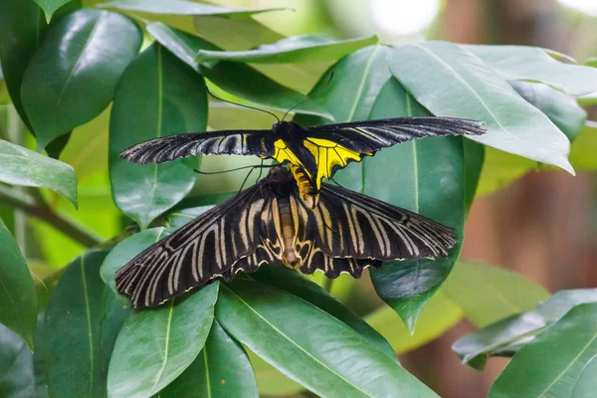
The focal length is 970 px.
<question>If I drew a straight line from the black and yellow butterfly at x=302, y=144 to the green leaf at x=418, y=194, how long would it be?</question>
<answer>Around 5.1 centimeters</answer>
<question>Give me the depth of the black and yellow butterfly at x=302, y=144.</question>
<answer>Around 38.2 centimeters</answer>
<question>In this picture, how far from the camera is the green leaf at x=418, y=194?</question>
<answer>Around 39.0 centimeters</answer>
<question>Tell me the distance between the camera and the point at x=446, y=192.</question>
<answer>Around 38.9 centimeters</answer>
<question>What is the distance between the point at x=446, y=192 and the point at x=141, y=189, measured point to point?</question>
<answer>Around 12.4 centimeters</answer>
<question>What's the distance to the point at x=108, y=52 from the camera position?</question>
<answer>Around 43.5 centimeters</answer>
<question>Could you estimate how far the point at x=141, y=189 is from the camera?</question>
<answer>Around 39.9 centimeters</answer>
